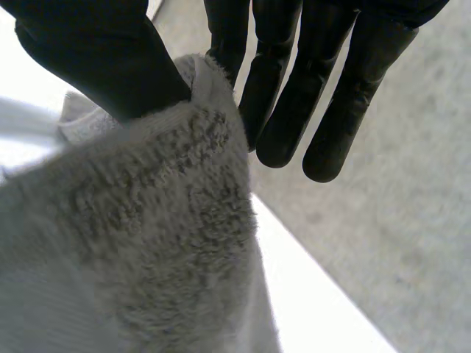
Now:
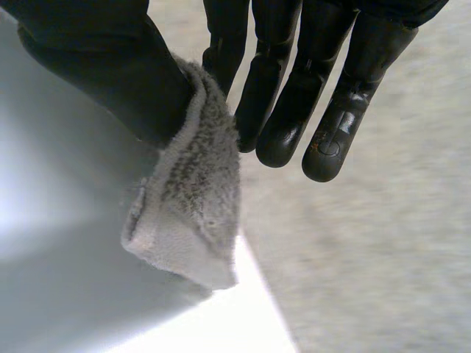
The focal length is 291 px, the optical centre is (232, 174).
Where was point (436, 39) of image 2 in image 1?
[450, 36]
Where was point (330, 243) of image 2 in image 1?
[418, 257]
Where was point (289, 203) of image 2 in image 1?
[361, 229]
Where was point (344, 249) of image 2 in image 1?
[434, 260]
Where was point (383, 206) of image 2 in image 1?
[459, 207]
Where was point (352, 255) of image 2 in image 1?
[445, 264]
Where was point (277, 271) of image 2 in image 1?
[373, 299]
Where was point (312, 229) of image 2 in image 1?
[393, 248]
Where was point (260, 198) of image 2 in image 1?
[332, 232]
